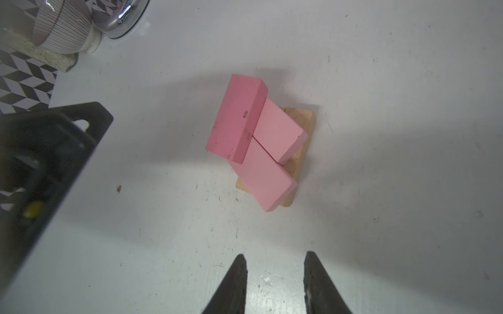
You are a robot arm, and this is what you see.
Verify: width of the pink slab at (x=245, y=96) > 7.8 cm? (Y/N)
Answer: N
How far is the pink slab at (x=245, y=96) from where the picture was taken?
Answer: Maybe 13.5 cm.
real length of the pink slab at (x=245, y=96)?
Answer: It's 6.2 cm long.
